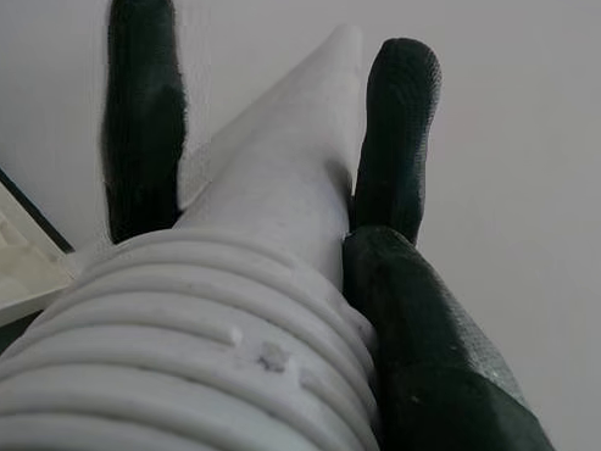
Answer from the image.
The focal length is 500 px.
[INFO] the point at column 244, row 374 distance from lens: 65 mm.
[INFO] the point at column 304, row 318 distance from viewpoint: 69 mm.
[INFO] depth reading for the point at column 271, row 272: 70 mm.
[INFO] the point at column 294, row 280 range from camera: 69 mm.
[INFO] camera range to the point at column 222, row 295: 71 mm.
